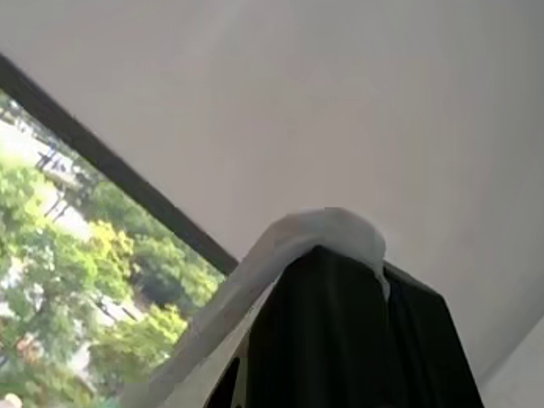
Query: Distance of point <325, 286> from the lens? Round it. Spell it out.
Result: eight centimetres
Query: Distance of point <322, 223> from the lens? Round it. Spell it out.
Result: ten centimetres
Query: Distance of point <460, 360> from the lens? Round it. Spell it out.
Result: seven centimetres
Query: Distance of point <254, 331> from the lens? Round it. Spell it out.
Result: eight centimetres
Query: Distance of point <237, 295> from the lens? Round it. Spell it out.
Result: ten centimetres
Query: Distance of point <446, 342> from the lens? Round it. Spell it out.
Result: seven centimetres
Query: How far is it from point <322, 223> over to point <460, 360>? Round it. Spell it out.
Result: three centimetres
